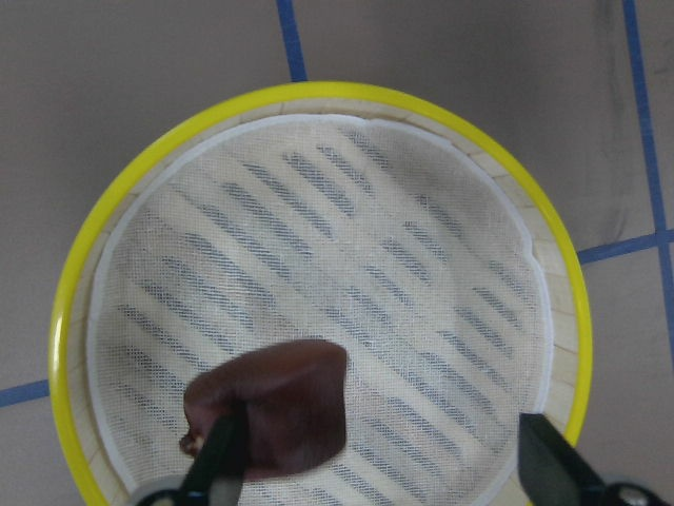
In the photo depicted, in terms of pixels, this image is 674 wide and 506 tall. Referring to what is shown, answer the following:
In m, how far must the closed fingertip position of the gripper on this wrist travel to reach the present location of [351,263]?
0.089

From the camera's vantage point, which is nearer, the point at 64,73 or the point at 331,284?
the point at 331,284

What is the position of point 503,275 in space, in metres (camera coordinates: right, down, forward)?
(0.081, 0.012, 0.242)

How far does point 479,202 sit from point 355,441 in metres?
0.129

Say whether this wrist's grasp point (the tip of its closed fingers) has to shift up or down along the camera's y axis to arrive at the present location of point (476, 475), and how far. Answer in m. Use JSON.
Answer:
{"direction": "down", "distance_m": 0.055}

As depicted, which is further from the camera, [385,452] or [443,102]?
[443,102]

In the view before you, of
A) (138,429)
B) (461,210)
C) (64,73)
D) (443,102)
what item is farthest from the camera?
(443,102)

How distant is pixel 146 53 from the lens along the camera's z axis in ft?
0.931

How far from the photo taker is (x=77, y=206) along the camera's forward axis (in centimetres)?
28.2

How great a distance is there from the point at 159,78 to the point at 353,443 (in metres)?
0.230

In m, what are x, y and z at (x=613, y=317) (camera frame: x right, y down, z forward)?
(0.197, 0.048, 0.352)

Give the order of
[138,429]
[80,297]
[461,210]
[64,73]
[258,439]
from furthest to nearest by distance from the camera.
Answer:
[64,73] > [461,210] > [138,429] > [80,297] > [258,439]

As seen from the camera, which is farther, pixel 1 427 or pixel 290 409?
pixel 1 427

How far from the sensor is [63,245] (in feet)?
0.925

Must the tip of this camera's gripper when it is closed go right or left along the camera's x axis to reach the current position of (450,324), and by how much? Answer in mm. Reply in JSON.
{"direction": "right", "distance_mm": 42}

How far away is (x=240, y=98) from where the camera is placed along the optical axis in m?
0.192

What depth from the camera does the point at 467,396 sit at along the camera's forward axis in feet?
0.805

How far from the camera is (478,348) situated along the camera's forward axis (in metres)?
0.245

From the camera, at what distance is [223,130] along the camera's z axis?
20.4 centimetres

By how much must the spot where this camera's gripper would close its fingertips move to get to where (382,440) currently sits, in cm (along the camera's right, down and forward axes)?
(0.8, 3.3, 7.7)

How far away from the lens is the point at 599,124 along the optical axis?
34.1 centimetres

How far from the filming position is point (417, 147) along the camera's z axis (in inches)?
8.85

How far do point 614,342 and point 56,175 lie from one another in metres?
0.386

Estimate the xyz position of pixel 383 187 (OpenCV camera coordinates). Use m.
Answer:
(0.020, -0.031, 0.231)

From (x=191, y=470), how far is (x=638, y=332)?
0.350m

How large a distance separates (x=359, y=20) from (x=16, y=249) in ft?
0.805

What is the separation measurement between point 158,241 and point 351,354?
0.334ft
